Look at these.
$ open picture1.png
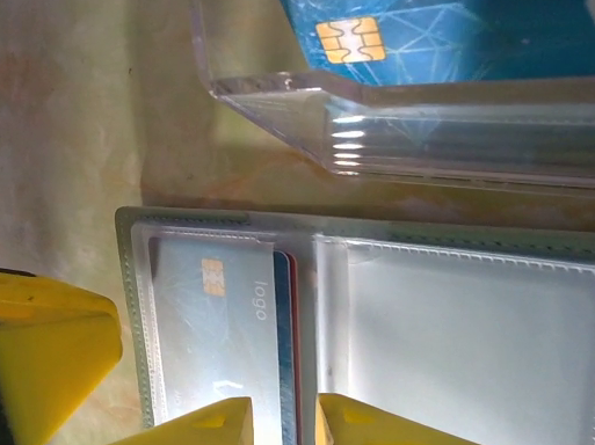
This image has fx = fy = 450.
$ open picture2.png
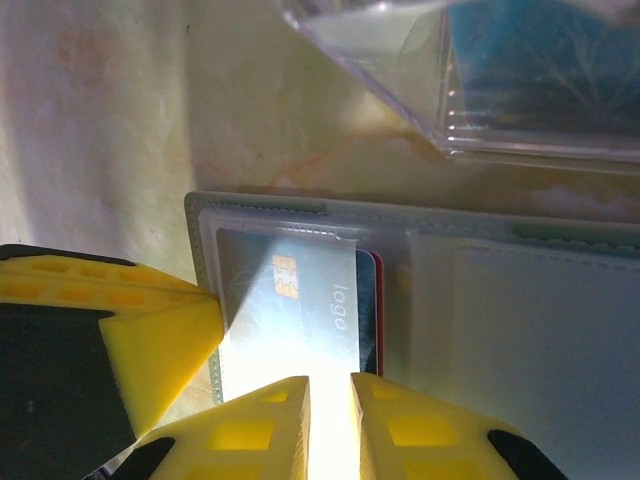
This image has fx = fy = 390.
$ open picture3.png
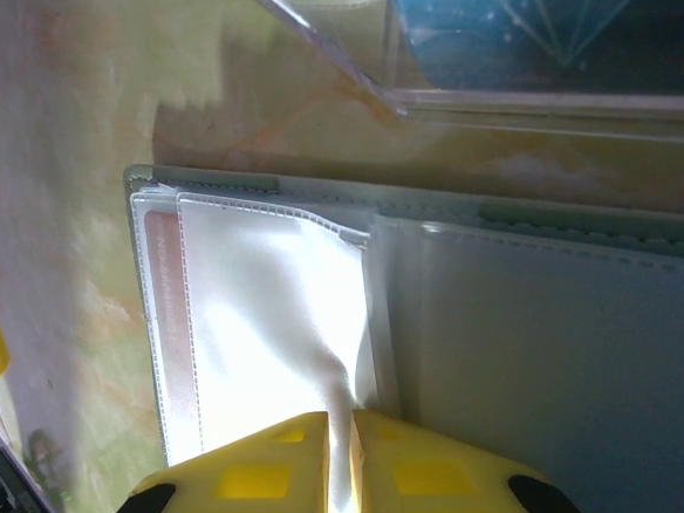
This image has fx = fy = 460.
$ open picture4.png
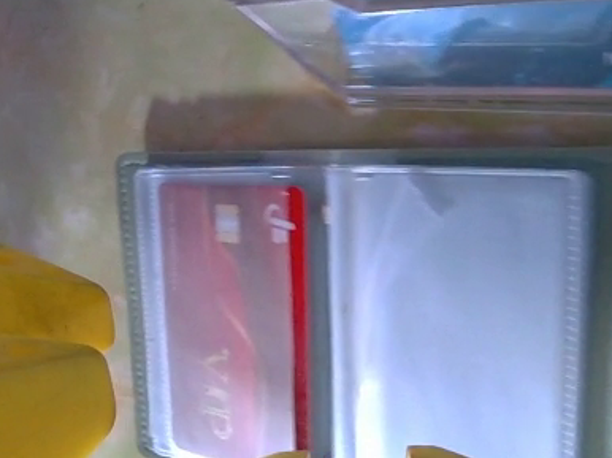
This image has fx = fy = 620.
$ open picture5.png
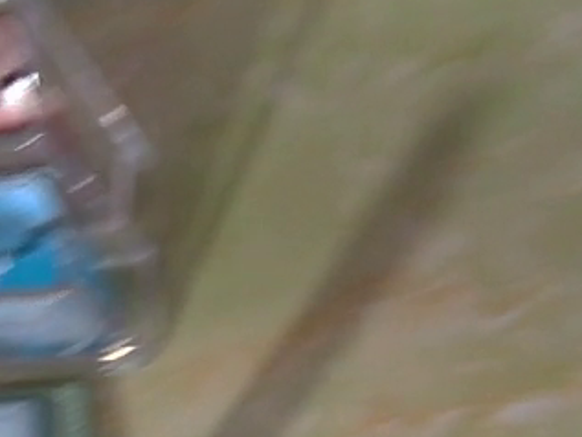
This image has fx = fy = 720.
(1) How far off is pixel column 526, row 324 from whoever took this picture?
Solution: 18.2 centimetres
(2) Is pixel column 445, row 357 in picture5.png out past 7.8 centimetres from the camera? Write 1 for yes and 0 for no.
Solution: 1
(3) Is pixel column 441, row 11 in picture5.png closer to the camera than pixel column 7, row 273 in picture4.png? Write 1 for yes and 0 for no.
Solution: 0
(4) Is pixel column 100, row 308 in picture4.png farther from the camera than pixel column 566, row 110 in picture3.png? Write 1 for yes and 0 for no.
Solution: 1
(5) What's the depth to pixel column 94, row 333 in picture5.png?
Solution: 19.8 centimetres
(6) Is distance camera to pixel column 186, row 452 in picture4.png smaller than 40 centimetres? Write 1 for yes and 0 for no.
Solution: 1
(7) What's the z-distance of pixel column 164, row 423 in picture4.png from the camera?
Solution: 20.8 centimetres
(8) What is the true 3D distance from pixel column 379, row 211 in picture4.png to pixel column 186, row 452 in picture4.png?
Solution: 11.0 centimetres
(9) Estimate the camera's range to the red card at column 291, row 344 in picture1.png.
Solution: 12.2 centimetres
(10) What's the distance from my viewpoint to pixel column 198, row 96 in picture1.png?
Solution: 13.7 centimetres
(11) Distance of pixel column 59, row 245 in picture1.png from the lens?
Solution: 19.8 centimetres
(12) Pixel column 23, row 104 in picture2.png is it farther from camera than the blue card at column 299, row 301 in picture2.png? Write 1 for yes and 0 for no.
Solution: 1
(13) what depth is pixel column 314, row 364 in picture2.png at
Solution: 10.7 centimetres
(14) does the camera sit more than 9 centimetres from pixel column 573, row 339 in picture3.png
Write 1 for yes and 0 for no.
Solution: 0
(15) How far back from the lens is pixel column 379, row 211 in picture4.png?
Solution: 14.8 centimetres
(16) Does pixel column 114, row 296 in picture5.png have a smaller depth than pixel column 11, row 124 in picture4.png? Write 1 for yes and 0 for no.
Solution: 1
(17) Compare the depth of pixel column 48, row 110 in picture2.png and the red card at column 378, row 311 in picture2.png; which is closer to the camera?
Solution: The red card at column 378, row 311 in picture2.png
